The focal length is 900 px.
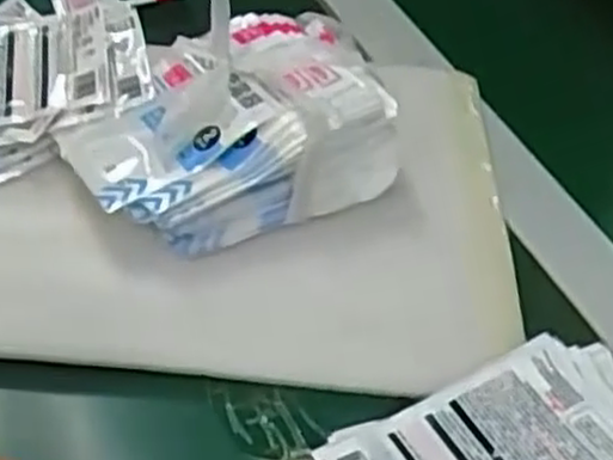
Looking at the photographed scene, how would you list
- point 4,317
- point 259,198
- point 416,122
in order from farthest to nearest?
1. point 416,122
2. point 259,198
3. point 4,317

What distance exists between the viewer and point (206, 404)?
1.434 feet

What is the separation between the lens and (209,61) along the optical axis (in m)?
0.51

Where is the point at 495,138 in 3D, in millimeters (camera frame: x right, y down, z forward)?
(117, -57, 572)

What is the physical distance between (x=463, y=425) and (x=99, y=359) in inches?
6.89

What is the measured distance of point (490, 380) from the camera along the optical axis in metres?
0.44

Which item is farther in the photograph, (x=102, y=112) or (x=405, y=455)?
(x=102, y=112)

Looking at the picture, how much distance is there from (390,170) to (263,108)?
87 millimetres

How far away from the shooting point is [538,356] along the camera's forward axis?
444mm

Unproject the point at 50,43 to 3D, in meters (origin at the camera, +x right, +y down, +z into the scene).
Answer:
(-0.158, -0.116, 0.549)

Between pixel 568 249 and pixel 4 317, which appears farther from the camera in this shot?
pixel 568 249

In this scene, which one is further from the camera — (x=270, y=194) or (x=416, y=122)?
(x=416, y=122)

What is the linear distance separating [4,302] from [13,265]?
0.086 ft

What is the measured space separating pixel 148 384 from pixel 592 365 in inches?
8.63

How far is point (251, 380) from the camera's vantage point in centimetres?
44.0

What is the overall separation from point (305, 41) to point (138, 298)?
18.0 cm

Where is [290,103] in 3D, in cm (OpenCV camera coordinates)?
(-0.9, -6.8, 48.5)

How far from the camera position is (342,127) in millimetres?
490

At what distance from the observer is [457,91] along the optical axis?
600mm

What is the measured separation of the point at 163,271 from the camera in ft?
1.57

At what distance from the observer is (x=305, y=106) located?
0.48 metres

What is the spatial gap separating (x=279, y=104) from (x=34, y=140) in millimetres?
145

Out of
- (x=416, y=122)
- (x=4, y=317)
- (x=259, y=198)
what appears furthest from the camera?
(x=416, y=122)
